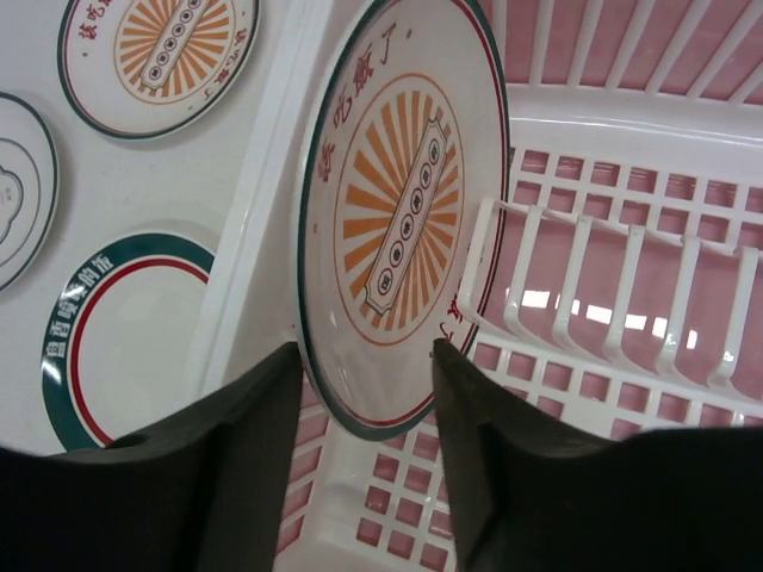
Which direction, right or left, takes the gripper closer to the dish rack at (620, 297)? right
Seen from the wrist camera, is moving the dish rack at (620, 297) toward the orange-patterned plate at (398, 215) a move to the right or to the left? left
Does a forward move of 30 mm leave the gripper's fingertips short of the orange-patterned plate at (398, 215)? yes
